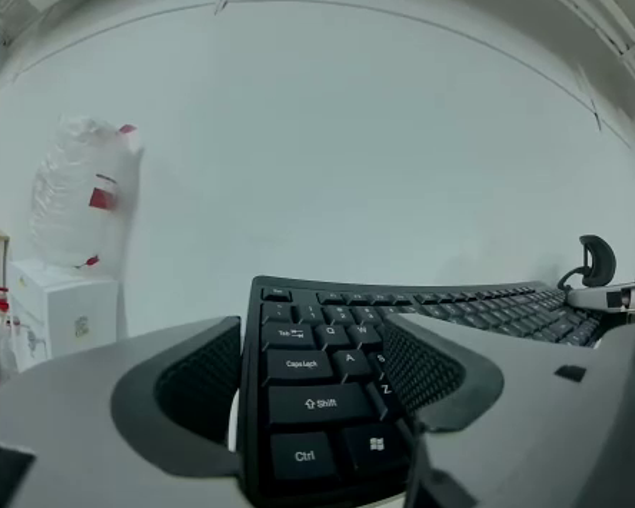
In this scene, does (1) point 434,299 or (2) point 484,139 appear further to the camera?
(2) point 484,139

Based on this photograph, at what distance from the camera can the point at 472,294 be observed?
0.467ft

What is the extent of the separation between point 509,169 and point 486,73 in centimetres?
49.5

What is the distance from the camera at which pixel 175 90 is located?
2.006 feet

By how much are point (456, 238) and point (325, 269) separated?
454 millimetres

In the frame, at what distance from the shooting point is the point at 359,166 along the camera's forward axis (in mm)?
638

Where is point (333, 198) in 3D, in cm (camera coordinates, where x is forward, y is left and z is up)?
(64.2, -5.1, 17.0)

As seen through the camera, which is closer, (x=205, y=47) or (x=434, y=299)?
(x=434, y=299)

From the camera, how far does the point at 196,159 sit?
0.630 meters

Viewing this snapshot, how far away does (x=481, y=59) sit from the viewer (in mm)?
613

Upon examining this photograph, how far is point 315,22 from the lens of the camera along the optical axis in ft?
1.954

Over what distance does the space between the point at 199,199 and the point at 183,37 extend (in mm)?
842

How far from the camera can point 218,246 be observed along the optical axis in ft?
2.114

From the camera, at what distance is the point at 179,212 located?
0.638 meters

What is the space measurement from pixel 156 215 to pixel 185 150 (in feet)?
0.810

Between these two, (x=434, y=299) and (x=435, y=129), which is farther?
(x=435, y=129)

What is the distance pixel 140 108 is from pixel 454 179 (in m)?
1.273

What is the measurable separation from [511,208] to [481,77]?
61.2cm

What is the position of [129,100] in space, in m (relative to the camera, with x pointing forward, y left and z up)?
(0.609, 0.842, 0.622)

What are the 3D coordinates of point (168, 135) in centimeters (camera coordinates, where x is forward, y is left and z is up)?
(62.3, 56.2, 41.4)

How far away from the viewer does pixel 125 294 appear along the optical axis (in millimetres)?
646
